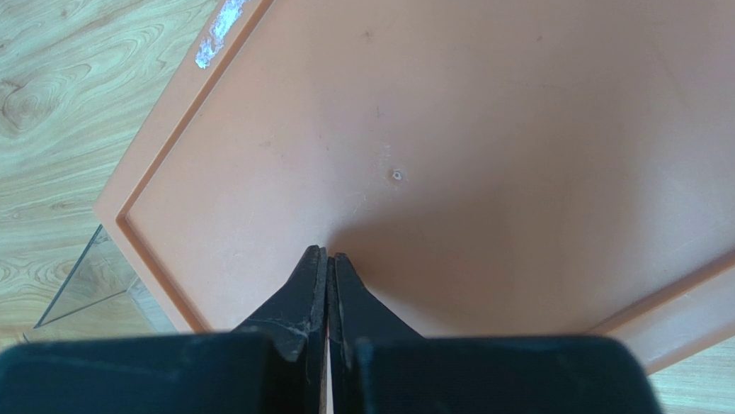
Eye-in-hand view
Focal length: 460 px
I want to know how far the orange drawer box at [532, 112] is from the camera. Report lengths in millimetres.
120

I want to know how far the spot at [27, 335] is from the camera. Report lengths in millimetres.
503

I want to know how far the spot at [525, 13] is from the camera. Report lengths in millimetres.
115

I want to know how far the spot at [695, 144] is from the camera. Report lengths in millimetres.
107

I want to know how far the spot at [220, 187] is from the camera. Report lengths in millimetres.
165

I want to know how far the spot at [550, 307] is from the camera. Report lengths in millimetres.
128

